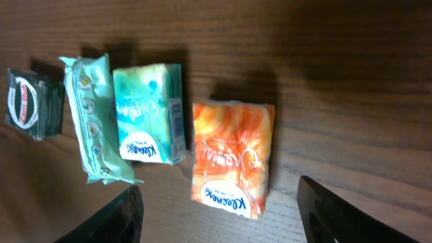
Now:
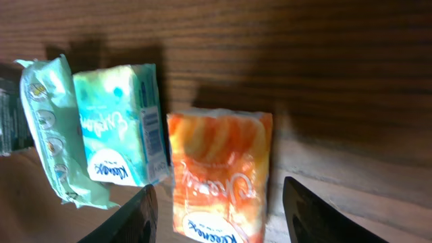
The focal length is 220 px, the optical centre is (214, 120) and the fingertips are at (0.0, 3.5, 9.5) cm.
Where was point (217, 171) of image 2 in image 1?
[232, 146]
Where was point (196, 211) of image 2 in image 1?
[213, 180]
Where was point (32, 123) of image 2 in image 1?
[75, 109]
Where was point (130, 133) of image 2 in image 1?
[160, 118]
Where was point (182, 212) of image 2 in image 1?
[201, 182]
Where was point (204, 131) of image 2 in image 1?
[222, 115]
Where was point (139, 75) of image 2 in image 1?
[170, 72]
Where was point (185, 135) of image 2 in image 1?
[207, 119]
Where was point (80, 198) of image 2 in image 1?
[112, 173]
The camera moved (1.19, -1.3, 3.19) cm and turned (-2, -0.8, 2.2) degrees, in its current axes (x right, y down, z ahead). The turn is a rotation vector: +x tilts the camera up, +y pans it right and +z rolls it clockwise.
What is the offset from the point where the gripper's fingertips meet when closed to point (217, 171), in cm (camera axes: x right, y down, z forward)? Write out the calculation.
Match in image 1: (232, 146)
Lens distortion: small
With the camera's turn undone = (232, 146) rotated by (2, 0.8, -2.2) degrees = (236, 138)
Parallax in y = 138 - 171 = -33 px
Pixels from centre = 138 - 120 = 18 px
Depth = (focal length × move down - pixels from centre × move ahead) / parallax = (220 × (-1.3) - 18 × 3.19) / (-33) = (-286 - 57.42) / (-33) = -343.42 / (-33) = 10.4 cm
Right of the camera = (x - centre x) × depth / focal length = (217 - 214) × 10.4 / 220 = 0.1 cm
Down from the camera = (y - centre y) × depth / focal length = (171 - 120) × 10.4 / 220 = 2.4 cm
Offset = (right, down, depth) - fingertips = (0.1, 2.4, 10.4) - (0.0, 3.5, 9.5) = (0.1, -1.1, 0.9) cm
Would the fingertips close on that exact spot? maybe
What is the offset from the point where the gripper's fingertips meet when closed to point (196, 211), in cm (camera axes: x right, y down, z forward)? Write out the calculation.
Match in image 1: (213, 180)
Lens distortion: small
With the camera's turn undone = (213, 180) rotated by (2, 0.8, -2.2) degrees = (218, 172)
Parallax in y = 172 - 211 = -39 px
Pixels from centre = 172 - 120 = 52 px
Depth = (focal length × move down - pixels from centre × move ahead) / parallax = (220 × (-1.3) - 52 × 3.19) / (-39) = (-286 - 165.88) / (-39) = -451.88 / (-39) = 11.6 cm
Right of the camera = (x - centre x) × depth / focal length = (196 - 214) × 11.6 / 220 = -0.9 cm
Down from the camera = (y - centre y) × depth / focal length = (211 - 120) × 11.6 / 220 = 4.8 cm
Offset = (right, down, depth) - fingertips = (-0.9, 4.8, 11.6) - (0.0, 3.5, 9.5) = (-0.9, 1.3, 2.1) cm
Would the fingertips close on that exact spot? no
